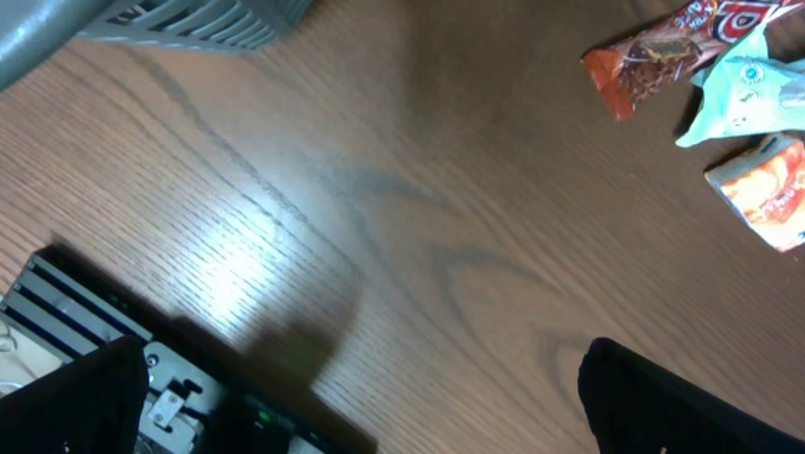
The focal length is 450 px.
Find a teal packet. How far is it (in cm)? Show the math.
Pixel: (754, 85)
Edge pixels: (732, 47), (745, 134)
Size in the image = √((745 - 732)² + (134 - 47)²) = 88 px
Real size ≈ 5.6 cm
Distance = focal length × real size / size in the image = 450 × 5.6 / 88 = 28.6 cm
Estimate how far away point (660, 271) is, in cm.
34.0
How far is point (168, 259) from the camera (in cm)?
34.3
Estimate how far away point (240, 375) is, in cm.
35.8
